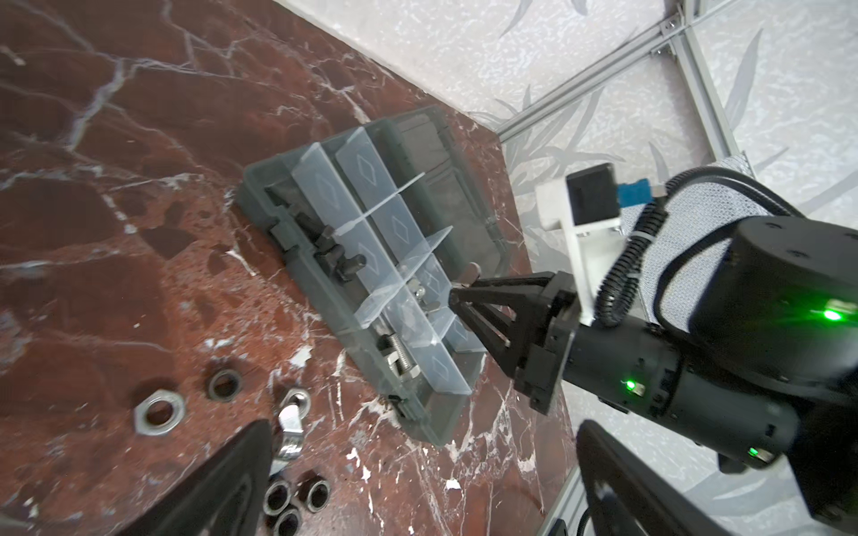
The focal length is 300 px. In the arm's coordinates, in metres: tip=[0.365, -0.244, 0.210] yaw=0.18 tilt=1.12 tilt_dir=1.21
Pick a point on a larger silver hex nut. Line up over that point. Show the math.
Larger silver hex nut: pixel (144, 427)
Where the gripper would land: (225, 424)
Offset right in the picture ≈ -0.046 m
Offset up in the picture ≈ 0.000 m
Picture right, in the arm's axes = (cos(yaw), sin(yaw)) = (cos(0.18), sin(0.18)) = (0.984, 0.179)
Picture up, in the arm's axes = (-sin(yaw), cos(yaw)) = (-0.179, 0.984)
Move = offset right × picture right + offset up × picture up = -0.046 × (0.984, 0.179) + 0.000 × (-0.179, 0.984) = (-0.045, -0.008) m
New position = tip + move = (0.365, -0.244) + (-0.045, -0.008) = (0.320, -0.252) m
Distance to move = √((-0.045)² + (-0.008)²) = 0.046 m
Lined up to begin with (within 0.02 m)? 0.046 ≥ 0.02, so no
